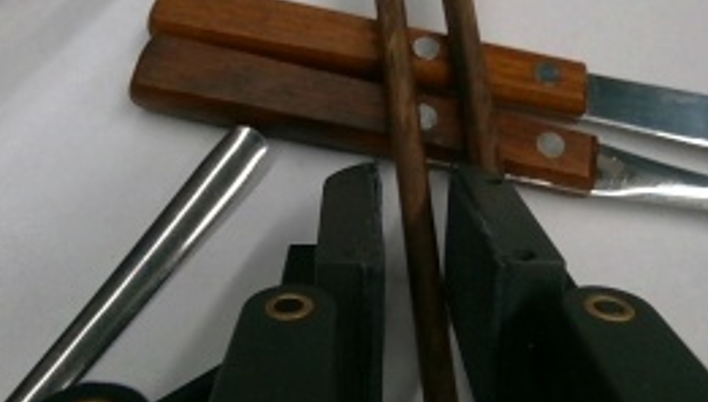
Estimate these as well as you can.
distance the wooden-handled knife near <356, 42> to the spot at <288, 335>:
79mm
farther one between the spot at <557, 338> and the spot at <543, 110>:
the spot at <543, 110>
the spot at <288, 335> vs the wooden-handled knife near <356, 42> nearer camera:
the spot at <288, 335>
